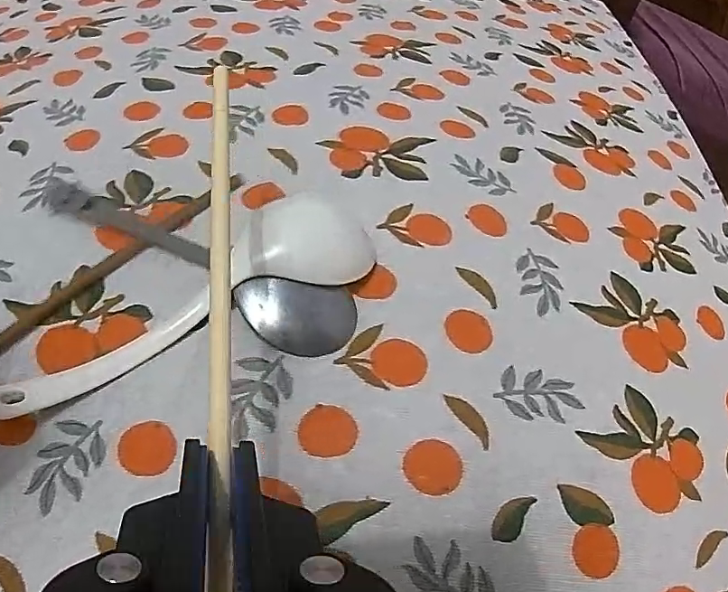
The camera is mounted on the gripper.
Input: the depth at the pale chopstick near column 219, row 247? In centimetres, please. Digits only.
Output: 15.4
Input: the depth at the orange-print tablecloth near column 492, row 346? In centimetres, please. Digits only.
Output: 22.4
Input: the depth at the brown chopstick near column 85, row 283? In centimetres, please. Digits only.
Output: 21.1
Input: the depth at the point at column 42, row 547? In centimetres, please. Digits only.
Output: 14.3
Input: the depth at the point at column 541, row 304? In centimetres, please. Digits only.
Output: 24.3
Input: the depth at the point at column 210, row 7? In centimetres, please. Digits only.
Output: 40.2
